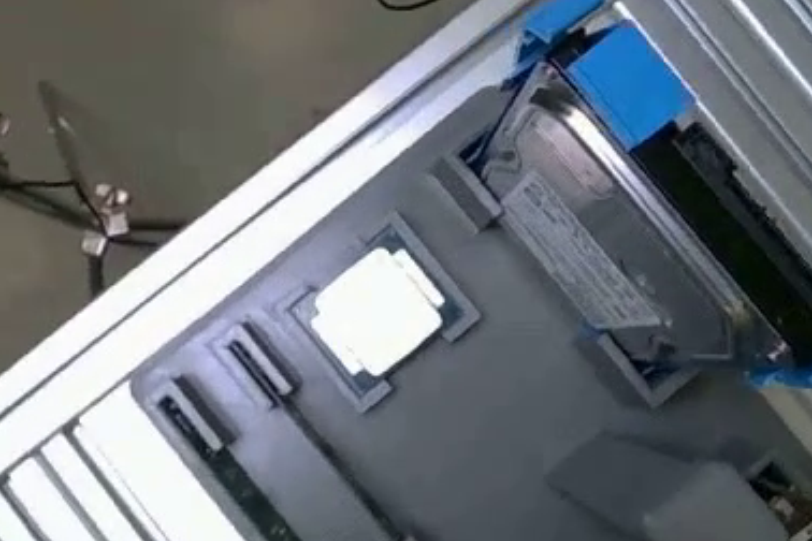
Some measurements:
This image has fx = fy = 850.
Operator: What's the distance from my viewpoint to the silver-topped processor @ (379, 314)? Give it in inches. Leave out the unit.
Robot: 13.6
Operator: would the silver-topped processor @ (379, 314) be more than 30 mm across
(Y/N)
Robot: Y.
